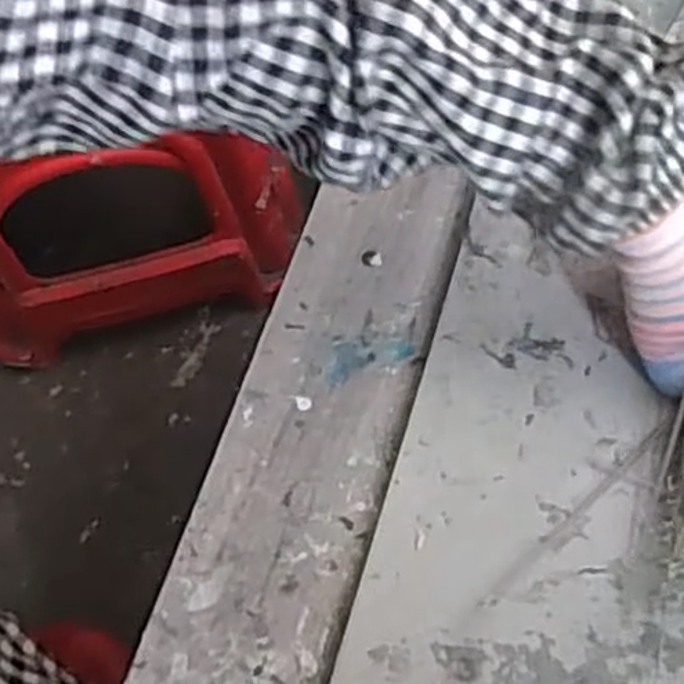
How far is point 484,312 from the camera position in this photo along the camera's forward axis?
0.44 metres

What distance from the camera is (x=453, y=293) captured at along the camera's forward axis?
0.44 meters

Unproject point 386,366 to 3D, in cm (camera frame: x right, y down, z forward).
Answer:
(2.2, 1.1, 44.3)

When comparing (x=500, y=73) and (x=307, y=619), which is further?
(x=307, y=619)

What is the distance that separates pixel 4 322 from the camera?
41.61 inches

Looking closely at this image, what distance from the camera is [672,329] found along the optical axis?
0.38 m

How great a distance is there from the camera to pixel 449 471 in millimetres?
417

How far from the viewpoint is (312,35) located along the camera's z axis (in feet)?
0.94

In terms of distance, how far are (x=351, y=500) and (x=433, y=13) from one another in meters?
0.23

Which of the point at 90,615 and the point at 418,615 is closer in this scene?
the point at 418,615

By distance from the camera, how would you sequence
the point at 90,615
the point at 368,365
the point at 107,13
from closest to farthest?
the point at 107,13 < the point at 368,365 < the point at 90,615

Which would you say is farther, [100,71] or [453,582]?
[453,582]

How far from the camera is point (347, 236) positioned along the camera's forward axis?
1.515ft

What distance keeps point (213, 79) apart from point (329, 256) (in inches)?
7.11

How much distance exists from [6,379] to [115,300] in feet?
0.69

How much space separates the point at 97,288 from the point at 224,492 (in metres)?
0.62

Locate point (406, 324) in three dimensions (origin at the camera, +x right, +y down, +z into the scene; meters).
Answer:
(0.032, -0.009, 0.449)

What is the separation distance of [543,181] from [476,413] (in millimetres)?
130

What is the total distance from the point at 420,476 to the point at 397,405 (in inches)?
1.46

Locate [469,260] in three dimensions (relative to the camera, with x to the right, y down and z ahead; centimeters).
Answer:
(6.3, -4.0, 44.8)

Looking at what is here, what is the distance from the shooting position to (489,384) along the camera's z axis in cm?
42.8

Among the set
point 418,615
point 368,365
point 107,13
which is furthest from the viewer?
point 368,365

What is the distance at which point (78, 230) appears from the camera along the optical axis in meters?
1.22
